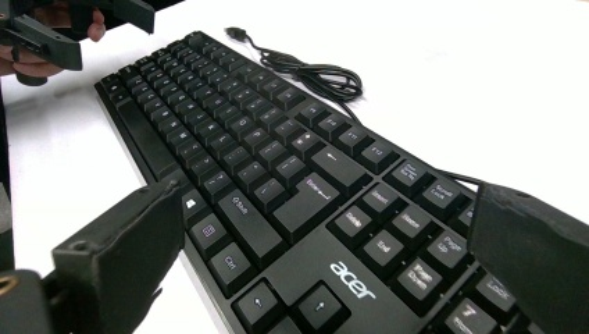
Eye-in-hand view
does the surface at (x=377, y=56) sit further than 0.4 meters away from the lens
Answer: no
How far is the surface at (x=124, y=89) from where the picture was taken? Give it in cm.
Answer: 28 centimeters
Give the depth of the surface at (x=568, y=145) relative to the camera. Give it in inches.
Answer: 7 inches
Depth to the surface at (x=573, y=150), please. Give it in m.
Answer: 0.17 meters
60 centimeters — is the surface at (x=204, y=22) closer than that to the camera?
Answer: yes
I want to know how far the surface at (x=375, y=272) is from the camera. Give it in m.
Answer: 0.13 meters
